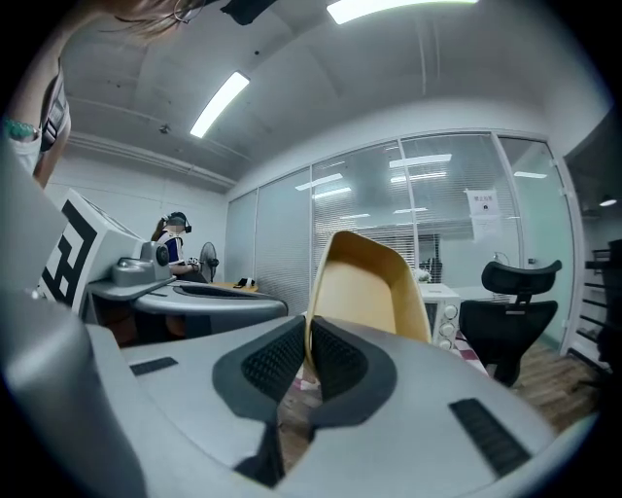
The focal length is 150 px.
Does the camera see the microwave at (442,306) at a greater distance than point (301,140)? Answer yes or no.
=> no
